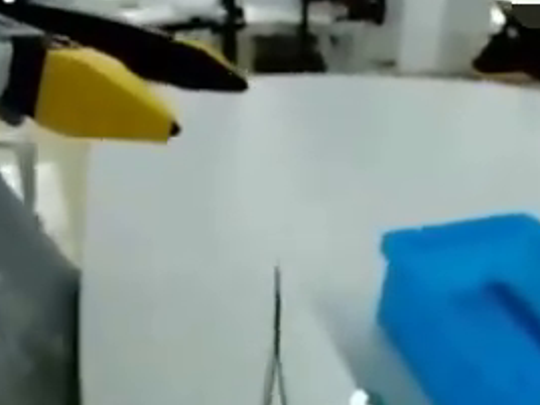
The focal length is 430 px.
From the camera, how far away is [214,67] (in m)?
0.210

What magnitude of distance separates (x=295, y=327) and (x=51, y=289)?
14.7 cm

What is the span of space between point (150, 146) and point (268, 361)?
0.314 meters

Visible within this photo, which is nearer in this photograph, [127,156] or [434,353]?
[434,353]

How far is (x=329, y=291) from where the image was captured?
0.256 metres

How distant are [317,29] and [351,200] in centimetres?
193.9

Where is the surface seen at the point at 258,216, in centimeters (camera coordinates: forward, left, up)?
(32.9, 0.9, -1.1)

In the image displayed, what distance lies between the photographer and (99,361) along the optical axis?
0.197 meters

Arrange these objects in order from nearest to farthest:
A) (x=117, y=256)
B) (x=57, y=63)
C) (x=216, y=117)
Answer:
(x=57, y=63), (x=117, y=256), (x=216, y=117)

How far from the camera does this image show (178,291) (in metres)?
0.249

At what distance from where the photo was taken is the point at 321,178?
0.392 metres

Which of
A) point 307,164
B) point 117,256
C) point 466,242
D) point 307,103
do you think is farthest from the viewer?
point 307,103

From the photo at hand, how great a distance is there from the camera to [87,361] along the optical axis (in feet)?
0.640

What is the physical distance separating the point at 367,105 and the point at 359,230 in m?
0.365

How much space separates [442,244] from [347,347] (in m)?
0.078

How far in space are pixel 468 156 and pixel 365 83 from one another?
1.136ft

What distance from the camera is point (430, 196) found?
37.3cm

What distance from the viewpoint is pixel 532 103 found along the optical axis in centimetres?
80.8

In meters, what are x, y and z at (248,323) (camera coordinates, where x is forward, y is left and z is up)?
(0.229, 0.012, -0.067)

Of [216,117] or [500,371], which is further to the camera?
[216,117]

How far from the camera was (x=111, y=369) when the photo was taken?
0.193m

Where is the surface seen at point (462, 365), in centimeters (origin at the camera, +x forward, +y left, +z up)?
(15.5, -8.0, -6.6)

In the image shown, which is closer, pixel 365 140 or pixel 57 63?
pixel 57 63
